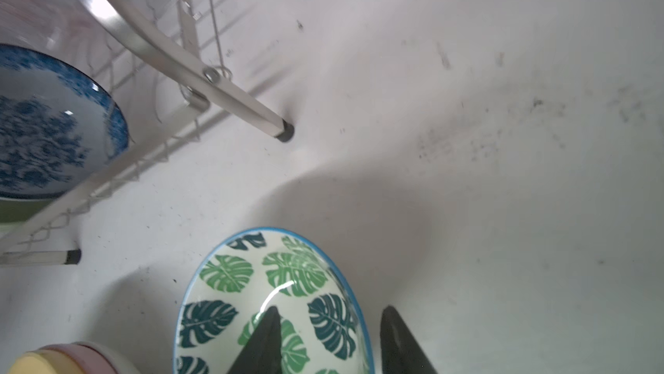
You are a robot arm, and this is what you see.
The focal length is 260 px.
### Moving sideways, through which edge could the blue-white bowl near column 43, row 128 leave the frame only after the longer trip: right or left?
Right

### If an object sitting exactly at the photo's centre swapped places with the blue-white bowl near column 43, row 128, which way would that object move, right or left?
Left

